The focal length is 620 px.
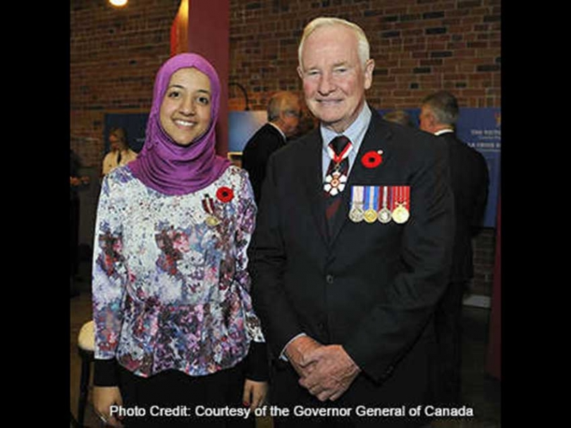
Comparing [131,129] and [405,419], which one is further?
[131,129]

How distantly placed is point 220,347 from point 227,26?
80.8 inches

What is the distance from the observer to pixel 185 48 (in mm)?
3266

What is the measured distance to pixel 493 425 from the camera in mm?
3406

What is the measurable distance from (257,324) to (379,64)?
505 centimetres

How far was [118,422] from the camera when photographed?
74.5 inches

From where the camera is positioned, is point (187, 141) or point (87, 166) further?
point (87, 166)

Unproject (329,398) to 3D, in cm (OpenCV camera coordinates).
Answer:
(13, 53, 178)

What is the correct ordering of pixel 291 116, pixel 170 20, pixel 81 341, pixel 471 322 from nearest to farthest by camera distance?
1. pixel 81 341
2. pixel 291 116
3. pixel 471 322
4. pixel 170 20

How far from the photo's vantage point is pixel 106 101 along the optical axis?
8867 millimetres

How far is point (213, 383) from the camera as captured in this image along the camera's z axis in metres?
1.88

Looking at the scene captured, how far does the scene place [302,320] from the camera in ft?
6.04

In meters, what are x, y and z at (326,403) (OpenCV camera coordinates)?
(0.12, 0.56, 1.83)

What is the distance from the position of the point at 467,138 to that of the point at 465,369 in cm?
243

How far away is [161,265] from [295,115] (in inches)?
114

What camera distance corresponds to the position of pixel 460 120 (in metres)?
5.91

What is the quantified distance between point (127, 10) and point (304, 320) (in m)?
7.71

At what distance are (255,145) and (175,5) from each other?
4.41 meters

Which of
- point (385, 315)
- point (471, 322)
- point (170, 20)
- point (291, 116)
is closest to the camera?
point (385, 315)

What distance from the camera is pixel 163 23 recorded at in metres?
8.14

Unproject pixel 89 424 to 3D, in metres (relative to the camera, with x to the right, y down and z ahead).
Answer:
(-1.04, 1.12, 3.31)

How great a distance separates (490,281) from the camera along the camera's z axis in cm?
601

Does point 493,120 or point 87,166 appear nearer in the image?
point 493,120
